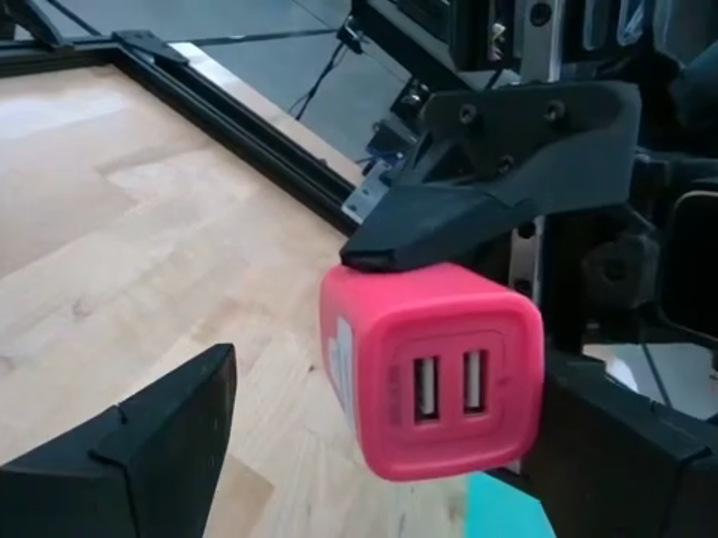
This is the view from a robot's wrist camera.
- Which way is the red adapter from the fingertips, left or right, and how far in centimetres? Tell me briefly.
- Something like 0.9 centimetres to the right.
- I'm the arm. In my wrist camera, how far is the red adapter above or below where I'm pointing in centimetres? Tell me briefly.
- Approximately 1.9 centimetres up.
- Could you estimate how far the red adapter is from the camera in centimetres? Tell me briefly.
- Estimated at 8.0 centimetres.
